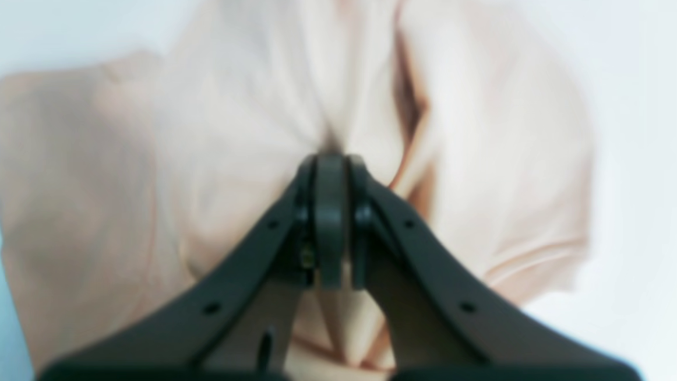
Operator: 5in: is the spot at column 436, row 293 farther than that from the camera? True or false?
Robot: False.
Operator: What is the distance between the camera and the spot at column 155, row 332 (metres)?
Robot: Somewhere near 0.054m.
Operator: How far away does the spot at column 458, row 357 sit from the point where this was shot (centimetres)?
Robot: 5.4cm, roughly.
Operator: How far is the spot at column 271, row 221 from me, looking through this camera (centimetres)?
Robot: Approximately 8.8cm.
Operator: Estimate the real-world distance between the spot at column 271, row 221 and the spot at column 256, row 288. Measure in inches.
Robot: That's roughly 1.0in.
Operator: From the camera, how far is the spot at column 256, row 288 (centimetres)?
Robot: Approximately 6.6cm.
